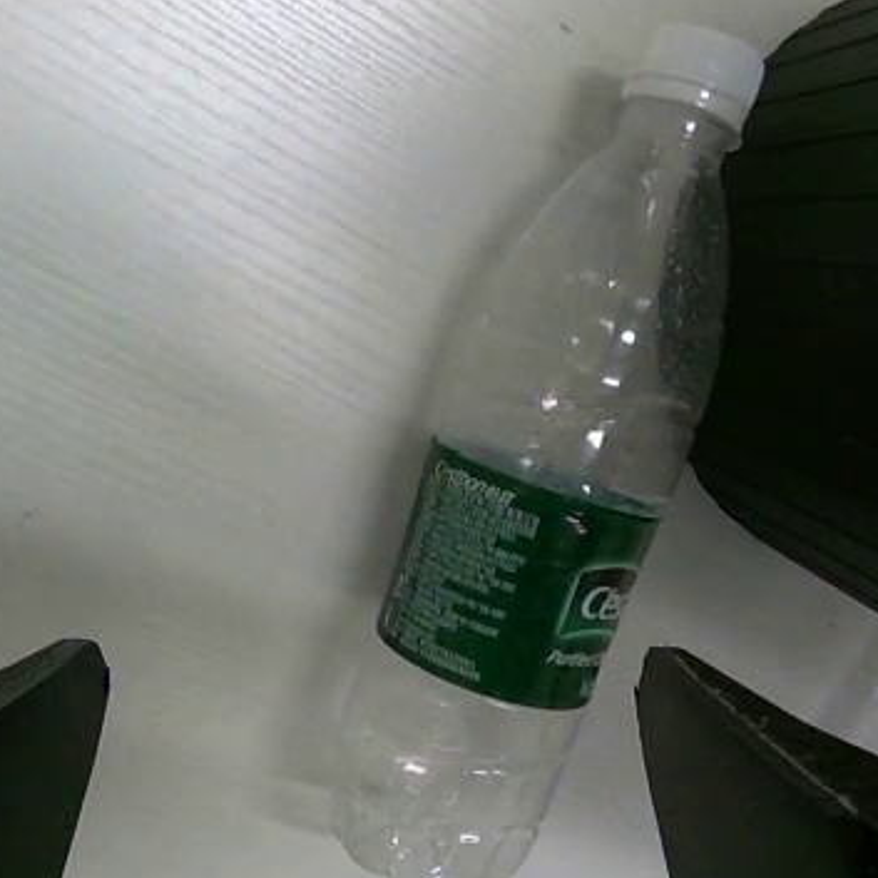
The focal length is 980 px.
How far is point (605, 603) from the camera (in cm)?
24.7
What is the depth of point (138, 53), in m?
0.23
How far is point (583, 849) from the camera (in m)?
0.35
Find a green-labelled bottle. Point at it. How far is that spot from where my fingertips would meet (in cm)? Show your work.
Where the fingertips would meet: pixel (366, 666), depth ≈ 14.9 cm
Green-labelled bottle: pixel (536, 560), depth ≈ 23.8 cm
Forward = object depth - fingertip depth = 23.8 - 14.9 = 8.9 cm
Right of the fingertips ≈ 3.8 cm
Down from the fingertips ≈ -1.6 cm
Straight-line distance = sqrt(forward^2 + right^2 + down^2) = sqrt(8.9^2 + 3.8^2 + (-1.6)^2) = 9.8 cm
